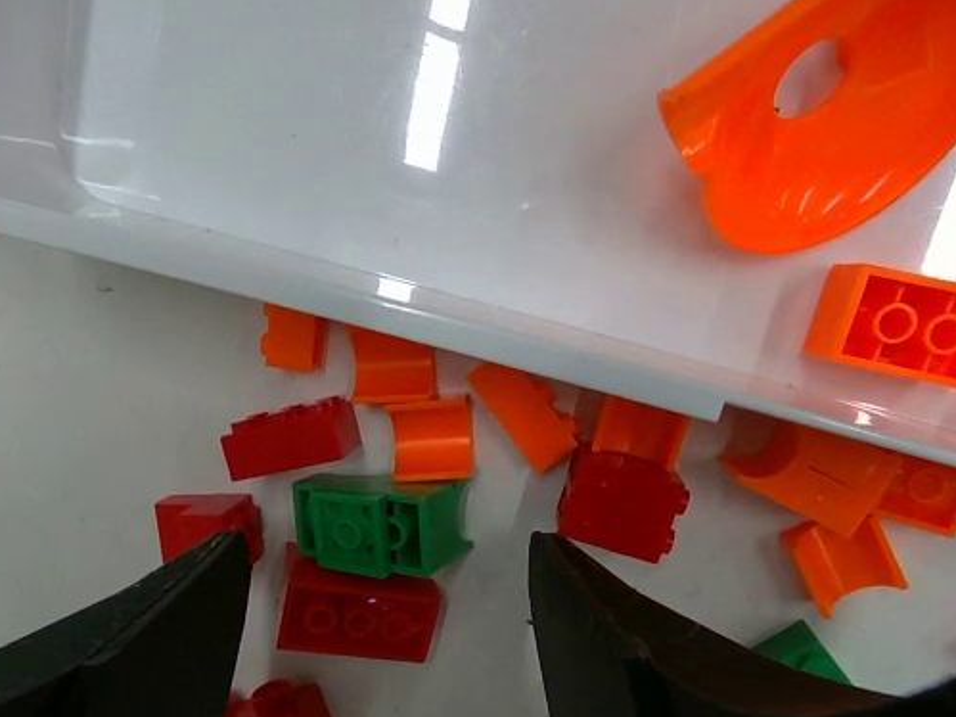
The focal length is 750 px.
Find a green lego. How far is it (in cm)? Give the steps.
Location: (364, 524)
Opposite edges: (298, 523), (459, 529)
Apparent size = √((459 − 298)² + (529 − 523)²) = 161 px
Physical size ≈ 3.3 cm
Distance from the camera = focal length × physical size ÷ apparent size = 750 × 3.3 ÷ 161 = 15.4 cm
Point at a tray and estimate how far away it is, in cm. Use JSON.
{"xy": [451, 173], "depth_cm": 13.7}
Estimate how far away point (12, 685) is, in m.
0.08
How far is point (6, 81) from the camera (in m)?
0.13
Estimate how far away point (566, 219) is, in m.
0.14
